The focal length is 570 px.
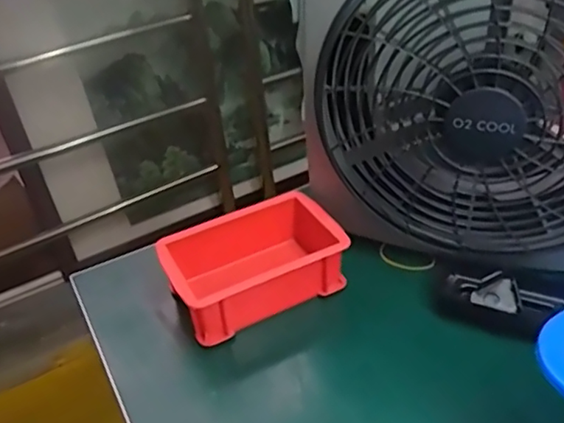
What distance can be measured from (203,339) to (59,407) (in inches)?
46.60

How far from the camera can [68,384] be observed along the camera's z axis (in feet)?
4.983

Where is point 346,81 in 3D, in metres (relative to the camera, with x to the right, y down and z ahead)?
(0.054, -0.110, 0.484)

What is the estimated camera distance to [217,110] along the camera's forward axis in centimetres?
153.4

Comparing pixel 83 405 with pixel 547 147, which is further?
pixel 83 405

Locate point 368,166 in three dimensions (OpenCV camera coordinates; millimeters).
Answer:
(80, -42, 529)

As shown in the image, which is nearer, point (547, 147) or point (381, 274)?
point (547, 147)

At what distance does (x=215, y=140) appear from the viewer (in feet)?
5.181

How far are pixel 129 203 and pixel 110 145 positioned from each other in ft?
0.569

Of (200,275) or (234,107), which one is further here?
(234,107)

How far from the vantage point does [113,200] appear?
157.9 cm

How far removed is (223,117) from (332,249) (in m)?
1.129

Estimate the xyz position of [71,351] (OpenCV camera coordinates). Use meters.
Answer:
(-0.576, 0.385, 1.575)

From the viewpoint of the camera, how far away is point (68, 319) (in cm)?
155.0

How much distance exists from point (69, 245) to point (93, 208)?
0.114 meters

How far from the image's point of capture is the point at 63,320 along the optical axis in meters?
1.551

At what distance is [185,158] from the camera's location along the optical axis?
1.594m

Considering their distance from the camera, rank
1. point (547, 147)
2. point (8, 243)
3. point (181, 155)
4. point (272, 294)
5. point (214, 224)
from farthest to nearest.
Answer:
1. point (181, 155)
2. point (8, 243)
3. point (214, 224)
4. point (272, 294)
5. point (547, 147)

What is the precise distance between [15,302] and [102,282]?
117.0 centimetres

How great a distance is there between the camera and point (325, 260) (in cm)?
48.2

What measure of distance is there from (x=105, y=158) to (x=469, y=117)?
120.9 cm

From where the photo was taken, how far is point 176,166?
1601mm

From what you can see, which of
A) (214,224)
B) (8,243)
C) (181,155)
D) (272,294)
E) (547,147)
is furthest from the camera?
(181,155)
